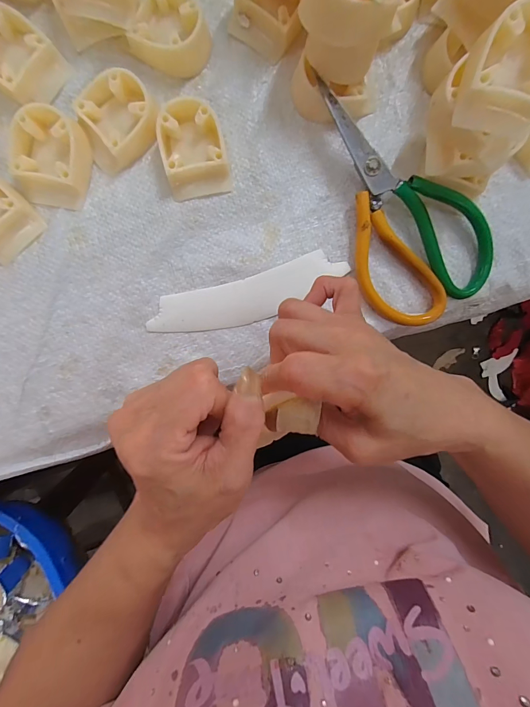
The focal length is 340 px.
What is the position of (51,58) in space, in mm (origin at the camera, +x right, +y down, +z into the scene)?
(-152, -211, 244)

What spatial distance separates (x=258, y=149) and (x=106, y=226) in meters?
0.13

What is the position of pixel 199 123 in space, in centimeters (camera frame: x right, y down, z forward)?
(-4.6, -16.3, 24.2)

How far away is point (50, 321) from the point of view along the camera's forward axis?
25.5cm

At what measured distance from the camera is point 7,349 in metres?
0.25

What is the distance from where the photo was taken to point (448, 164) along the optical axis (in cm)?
24.1

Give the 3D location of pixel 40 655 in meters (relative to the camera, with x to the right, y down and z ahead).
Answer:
(-0.126, 0.169, 0.191)

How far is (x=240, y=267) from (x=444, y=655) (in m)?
0.25

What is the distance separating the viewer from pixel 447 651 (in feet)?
0.51

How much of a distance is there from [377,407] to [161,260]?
0.19 meters

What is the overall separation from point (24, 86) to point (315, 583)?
38.6 cm

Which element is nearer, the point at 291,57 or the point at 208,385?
the point at 208,385

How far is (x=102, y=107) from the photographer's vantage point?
24.7cm

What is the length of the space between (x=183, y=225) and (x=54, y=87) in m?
0.14

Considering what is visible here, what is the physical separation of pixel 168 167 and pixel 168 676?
30.0 cm

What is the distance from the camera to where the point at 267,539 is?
0.759ft

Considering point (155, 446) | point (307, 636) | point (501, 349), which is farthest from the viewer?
point (501, 349)

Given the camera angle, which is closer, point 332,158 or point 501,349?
point 332,158

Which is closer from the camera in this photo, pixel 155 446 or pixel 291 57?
pixel 155 446

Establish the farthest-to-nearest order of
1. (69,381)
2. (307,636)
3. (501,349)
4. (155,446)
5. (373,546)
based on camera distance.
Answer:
(501,349), (69,381), (373,546), (307,636), (155,446)

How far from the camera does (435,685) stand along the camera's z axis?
0.15m

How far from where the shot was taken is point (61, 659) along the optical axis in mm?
185

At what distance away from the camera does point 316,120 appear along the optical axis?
262 mm
